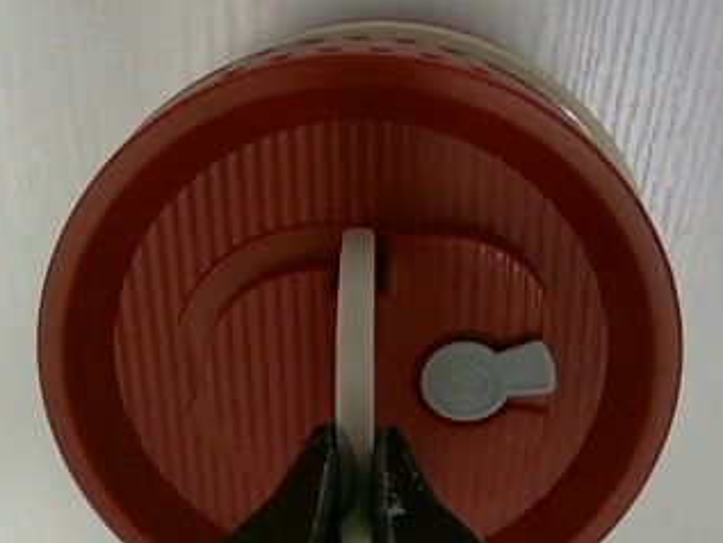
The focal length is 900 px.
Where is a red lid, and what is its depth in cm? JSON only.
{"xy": [188, 306], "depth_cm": 16.0}
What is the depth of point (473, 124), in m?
0.145
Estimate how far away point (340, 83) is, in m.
0.143
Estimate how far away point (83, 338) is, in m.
0.161
